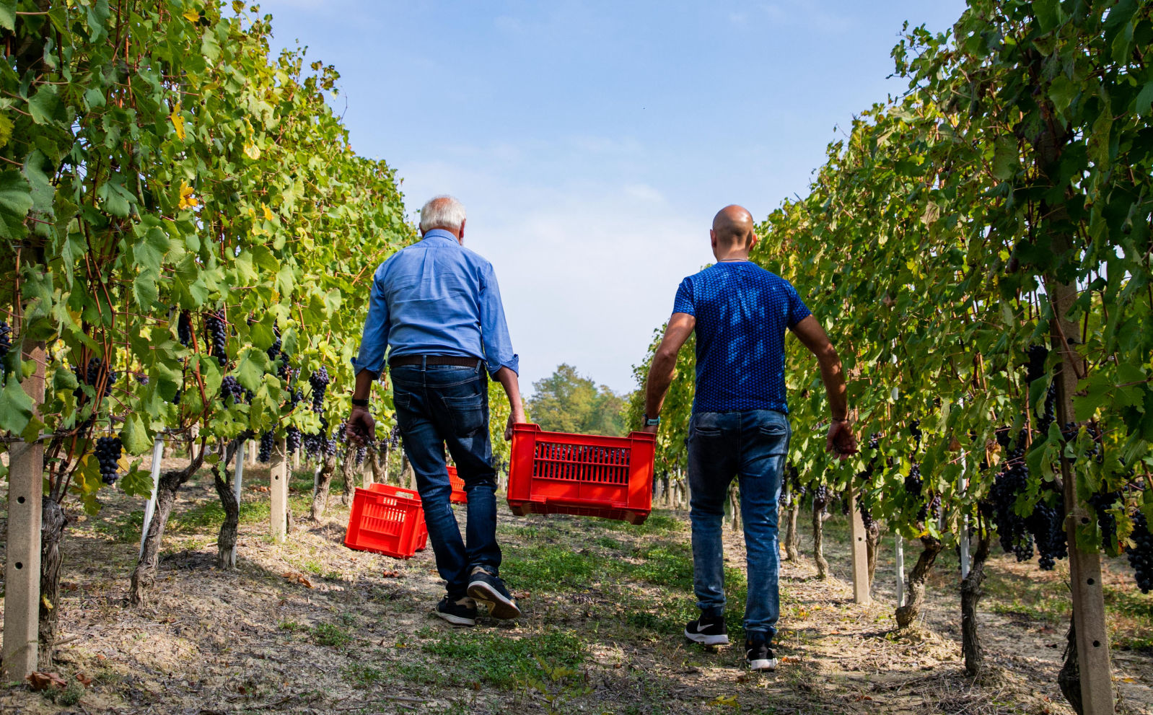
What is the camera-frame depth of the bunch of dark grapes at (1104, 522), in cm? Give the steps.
Edges: (1111, 491), (1110, 554)
True size across the view ~ 22.6 cm
Apparent size = sqrt((1111 - 1110)**2 + (554 - 491)**2) = 63 px
Focal length ~ 780 px
Distance = focal length * true size / apparent size = 780 * 22.6 / 63 = 279.8 cm
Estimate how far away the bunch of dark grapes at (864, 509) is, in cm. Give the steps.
Edges: (859, 495), (870, 528)
True size across the view ~ 19.6 cm
Apparent size = sqrt((870 - 859)**2 + (528 - 495)**2) = 35 px
Distance = focal length * true size / apparent size = 780 * 19.6 / 35 = 436.8 cm
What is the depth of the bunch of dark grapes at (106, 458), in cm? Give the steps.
Edges: (110, 436), (104, 483)
True size across the view ~ 19.0 cm
Apparent size = sqrt((110 - 104)**2 + (483 - 436)**2) = 47 px
Distance = focal length * true size / apparent size = 780 * 19.0 / 47 = 315.3 cm
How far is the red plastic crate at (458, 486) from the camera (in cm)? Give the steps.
Edges: (454, 465), (459, 504)
True size across the view ~ 39.8 cm
Apparent size = sqrt((459 - 454)**2 + (504 - 465)**2) = 39 px
Distance = focal length * true size / apparent size = 780 * 39.8 / 39 = 796.0 cm
